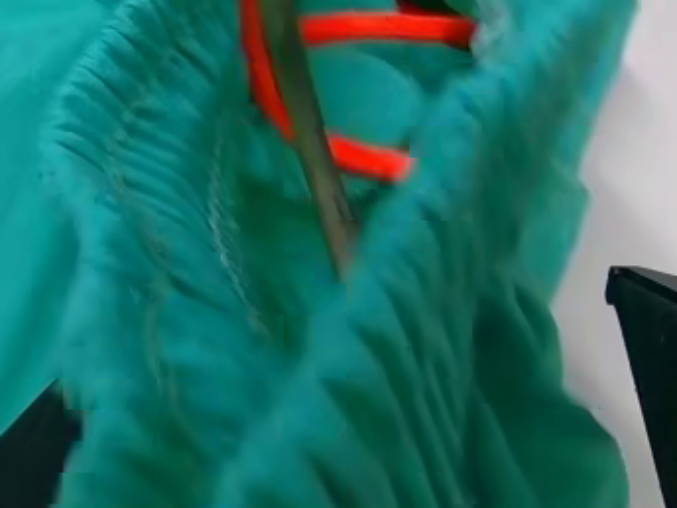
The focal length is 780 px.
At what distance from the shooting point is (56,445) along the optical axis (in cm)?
7.2

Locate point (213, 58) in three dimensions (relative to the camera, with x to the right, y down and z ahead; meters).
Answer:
(-0.015, -0.024, 0.095)

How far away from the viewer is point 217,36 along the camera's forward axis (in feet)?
0.314

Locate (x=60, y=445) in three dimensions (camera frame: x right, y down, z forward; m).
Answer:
(-0.026, 0.018, 0.072)

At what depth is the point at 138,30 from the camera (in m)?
0.089

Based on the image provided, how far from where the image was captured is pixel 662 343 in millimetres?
88

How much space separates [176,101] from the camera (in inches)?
3.58

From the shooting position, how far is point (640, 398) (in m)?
0.094

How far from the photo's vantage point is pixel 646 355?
9.2 centimetres

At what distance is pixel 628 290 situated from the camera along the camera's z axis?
0.096 m
